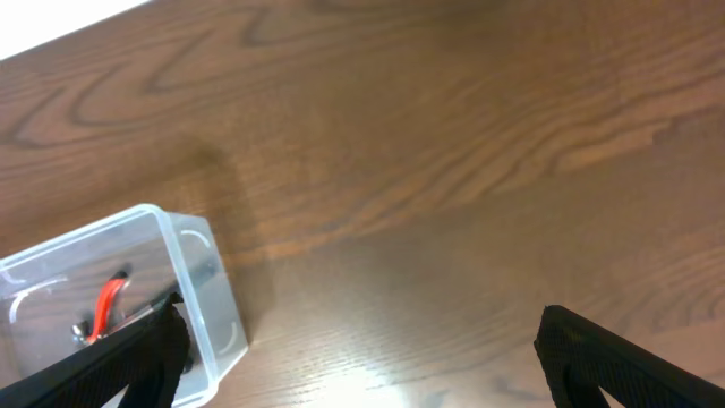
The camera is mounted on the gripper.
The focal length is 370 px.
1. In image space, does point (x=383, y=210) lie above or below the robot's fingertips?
Point (x=383, y=210) appears above the robot's fingertips in the shot.
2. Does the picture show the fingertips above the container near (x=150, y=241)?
No.
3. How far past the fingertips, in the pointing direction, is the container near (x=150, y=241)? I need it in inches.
11.7 inches forward.
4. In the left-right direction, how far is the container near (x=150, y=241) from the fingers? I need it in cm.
Close to 24.8 centimeters left.
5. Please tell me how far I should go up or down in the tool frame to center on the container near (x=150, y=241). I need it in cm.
The gripper should go 15.0 centimeters down.
